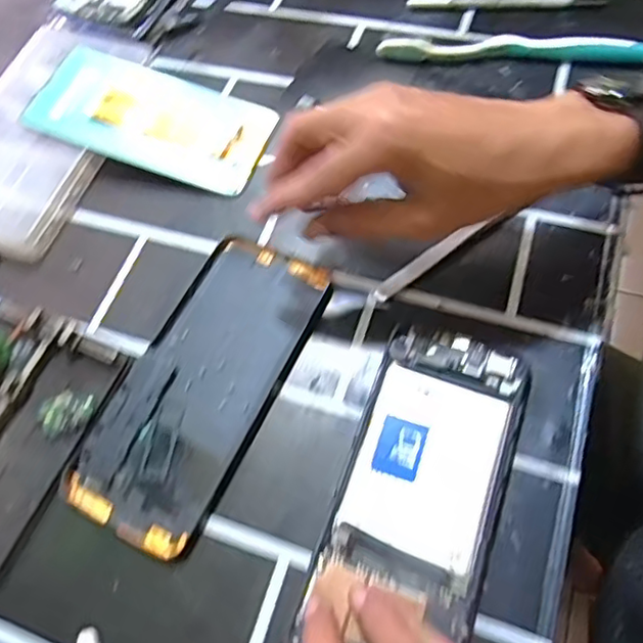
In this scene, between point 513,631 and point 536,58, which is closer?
point 513,631

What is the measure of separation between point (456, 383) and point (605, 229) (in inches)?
5.07

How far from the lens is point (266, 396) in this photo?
354 mm

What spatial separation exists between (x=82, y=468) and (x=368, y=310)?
0.167m

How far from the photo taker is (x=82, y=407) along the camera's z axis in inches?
14.10

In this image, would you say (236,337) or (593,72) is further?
(593,72)

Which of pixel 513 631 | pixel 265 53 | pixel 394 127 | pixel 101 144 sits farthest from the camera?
pixel 265 53

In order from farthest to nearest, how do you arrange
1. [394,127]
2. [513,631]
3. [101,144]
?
[101,144] → [513,631] → [394,127]

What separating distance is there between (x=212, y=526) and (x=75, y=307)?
15.4 cm

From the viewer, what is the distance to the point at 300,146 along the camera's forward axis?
308 millimetres

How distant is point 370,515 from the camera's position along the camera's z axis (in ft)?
1.031

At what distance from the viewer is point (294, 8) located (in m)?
0.476

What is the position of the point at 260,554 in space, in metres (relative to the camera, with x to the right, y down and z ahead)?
(-0.028, 0.104, 0.323)

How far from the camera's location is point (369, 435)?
1.087ft

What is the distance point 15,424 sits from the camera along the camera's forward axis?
35.8cm

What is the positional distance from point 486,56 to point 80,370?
0.323m

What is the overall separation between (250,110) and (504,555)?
1.002 ft

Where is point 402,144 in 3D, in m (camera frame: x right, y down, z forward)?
(0.034, -0.076, 0.267)

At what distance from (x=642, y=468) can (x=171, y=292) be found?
0.400 metres

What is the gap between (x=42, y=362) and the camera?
0.367 m

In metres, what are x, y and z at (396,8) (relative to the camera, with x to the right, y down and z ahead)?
(0.056, -0.237, 0.461)

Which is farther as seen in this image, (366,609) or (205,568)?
(205,568)
